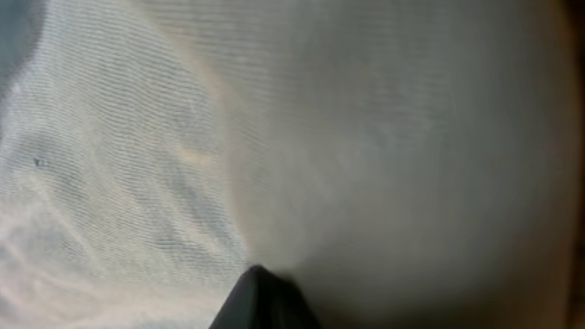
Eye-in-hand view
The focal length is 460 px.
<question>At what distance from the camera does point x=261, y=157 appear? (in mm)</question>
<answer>Around 92 mm.</answer>
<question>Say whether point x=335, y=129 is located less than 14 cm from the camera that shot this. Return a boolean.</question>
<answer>True</answer>
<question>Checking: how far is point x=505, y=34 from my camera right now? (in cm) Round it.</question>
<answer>Around 7 cm.</answer>
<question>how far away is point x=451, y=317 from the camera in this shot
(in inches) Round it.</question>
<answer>Around 3 in.</answer>
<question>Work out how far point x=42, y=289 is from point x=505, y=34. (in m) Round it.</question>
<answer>Around 0.15 m.</answer>
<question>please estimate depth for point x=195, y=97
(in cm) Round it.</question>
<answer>Around 9 cm.</answer>
